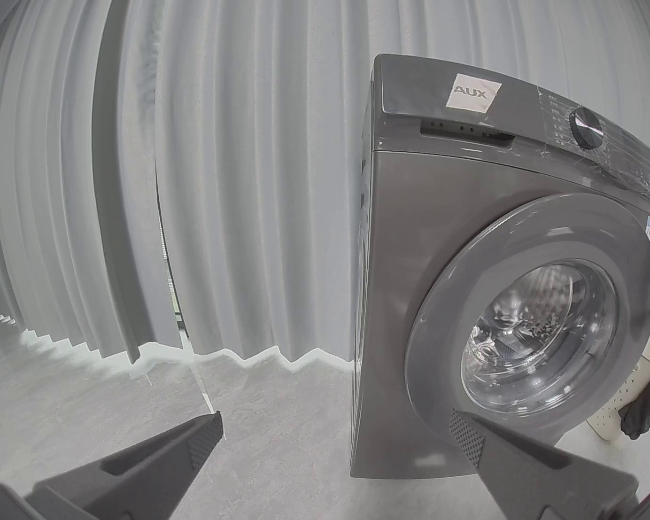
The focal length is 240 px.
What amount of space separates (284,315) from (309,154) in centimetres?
56.5

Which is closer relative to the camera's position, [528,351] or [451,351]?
[451,351]

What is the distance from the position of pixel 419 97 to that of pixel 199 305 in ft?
3.191

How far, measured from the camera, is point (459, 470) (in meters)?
0.426

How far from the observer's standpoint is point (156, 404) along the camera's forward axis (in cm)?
68.1

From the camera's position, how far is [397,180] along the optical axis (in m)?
0.278

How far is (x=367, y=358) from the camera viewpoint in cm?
35.3

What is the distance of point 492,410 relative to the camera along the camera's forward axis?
0.348 metres

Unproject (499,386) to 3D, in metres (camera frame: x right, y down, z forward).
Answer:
(0.356, 0.246, 0.382)

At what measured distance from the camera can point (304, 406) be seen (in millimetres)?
728

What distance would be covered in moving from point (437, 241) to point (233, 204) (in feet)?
2.347

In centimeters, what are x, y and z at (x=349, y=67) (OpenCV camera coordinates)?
(7.0, -59.8, 65.8)

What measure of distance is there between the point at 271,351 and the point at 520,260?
3.196 feet

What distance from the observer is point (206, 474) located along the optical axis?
46.6cm

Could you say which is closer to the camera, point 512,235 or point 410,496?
point 512,235

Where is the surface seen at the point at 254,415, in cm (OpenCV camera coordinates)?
(-23.6, 50.2, 68.2)

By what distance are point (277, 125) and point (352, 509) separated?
3.545 ft

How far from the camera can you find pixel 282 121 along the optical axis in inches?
28.44

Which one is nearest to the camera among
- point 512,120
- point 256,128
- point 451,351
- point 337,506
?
point 512,120

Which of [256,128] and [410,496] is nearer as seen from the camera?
[410,496]

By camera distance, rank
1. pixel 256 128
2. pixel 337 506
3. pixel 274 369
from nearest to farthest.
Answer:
pixel 337 506 < pixel 256 128 < pixel 274 369

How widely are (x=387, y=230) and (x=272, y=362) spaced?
2.758ft

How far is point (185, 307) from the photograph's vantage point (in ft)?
2.917
